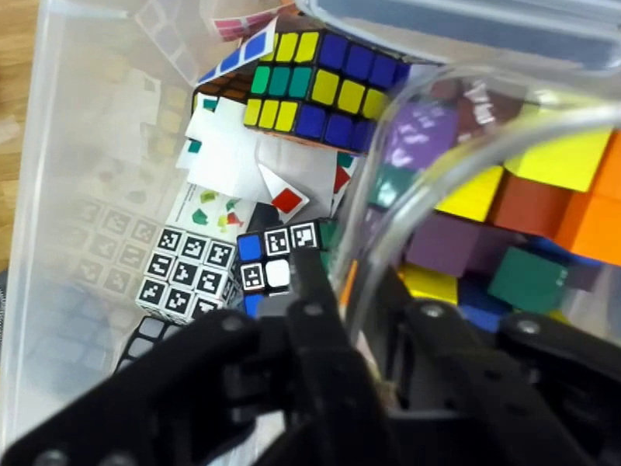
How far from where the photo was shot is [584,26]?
18.3 cm

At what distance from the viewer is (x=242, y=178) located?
0.36m

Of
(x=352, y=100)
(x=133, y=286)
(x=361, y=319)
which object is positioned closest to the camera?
(x=361, y=319)

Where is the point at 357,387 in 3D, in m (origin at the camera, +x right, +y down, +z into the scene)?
(0.007, 0.025, 0.096)

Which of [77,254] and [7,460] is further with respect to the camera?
[77,254]

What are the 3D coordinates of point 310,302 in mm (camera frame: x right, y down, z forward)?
(0, 16, 133)

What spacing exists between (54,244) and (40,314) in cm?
3.5

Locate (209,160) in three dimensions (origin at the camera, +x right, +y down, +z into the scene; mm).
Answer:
(-62, -45, 345)

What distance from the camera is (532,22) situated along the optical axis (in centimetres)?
18.4

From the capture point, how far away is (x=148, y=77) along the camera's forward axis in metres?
0.28

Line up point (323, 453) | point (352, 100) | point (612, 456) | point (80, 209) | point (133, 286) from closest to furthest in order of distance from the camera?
1. point (323, 453)
2. point (612, 456)
3. point (80, 209)
4. point (352, 100)
5. point (133, 286)

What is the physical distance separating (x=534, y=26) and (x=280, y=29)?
169 millimetres

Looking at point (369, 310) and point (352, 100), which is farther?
point (352, 100)

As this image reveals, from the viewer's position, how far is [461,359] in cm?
10.7

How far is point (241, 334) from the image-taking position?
0.391 feet

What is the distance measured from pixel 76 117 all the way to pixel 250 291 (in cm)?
16.9

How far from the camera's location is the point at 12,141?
20.58 inches

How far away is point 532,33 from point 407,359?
11.5 cm

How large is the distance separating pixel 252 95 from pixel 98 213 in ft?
0.38

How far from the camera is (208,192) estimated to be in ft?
1.26

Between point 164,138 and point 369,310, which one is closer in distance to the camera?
point 369,310

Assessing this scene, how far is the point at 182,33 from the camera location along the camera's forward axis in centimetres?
28.9

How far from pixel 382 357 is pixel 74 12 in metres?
0.15
